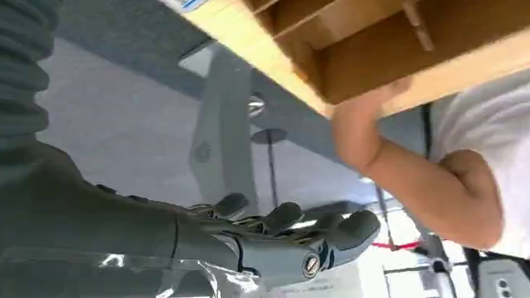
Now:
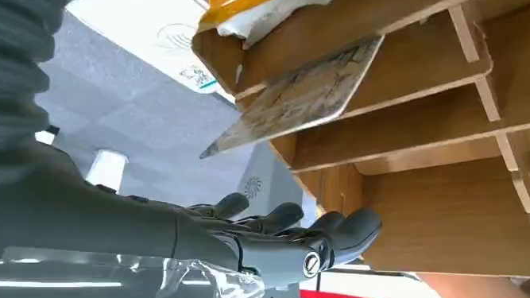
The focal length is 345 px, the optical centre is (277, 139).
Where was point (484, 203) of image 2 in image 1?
[393, 41]
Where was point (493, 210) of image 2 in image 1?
[399, 43]
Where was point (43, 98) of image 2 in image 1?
out of view
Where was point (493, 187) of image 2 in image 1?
[397, 30]
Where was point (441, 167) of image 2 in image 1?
[365, 29]
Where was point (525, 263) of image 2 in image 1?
[420, 63]
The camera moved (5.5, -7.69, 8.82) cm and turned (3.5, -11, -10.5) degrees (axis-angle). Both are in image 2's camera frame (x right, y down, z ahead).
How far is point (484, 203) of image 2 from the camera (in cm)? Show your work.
Match in image 1: (393, 41)
Lens distortion: small
With the camera's turn undone = (393, 41) rotated by (-3.5, 11, 10.5) degrees = (486, 86)
Disparity in y = 86 - 203 = -117 px
Pixels from centre = 86 - 139 = -53 px
Depth = (focal length * move down - pixels from centre * move ahead) / disparity = (345 * (-7.69) - (-53) * 8.82) / (-117) = (-2653.05 - (-467.46)) / (-117) = -2185.59 / (-117) = 18.7 cm
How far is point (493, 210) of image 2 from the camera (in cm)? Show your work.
Match in image 1: (399, 43)
Lens distortion: small
With the camera's turn undone = (399, 43) rotated by (-3.5, 11, 10.5) degrees = (493, 89)
Disparity in y = 89 - 210 = -121 px
Pixels from centre = 89 - 139 = -50 px
Depth = (focal length * move down - pixels from centre * move ahead) / disparity = (345 * (-7.69) - (-50) * 8.82) / (-121) = (-2653.05 - (-441)) / (-121) = -2212.05 / (-121) = 18.3 cm
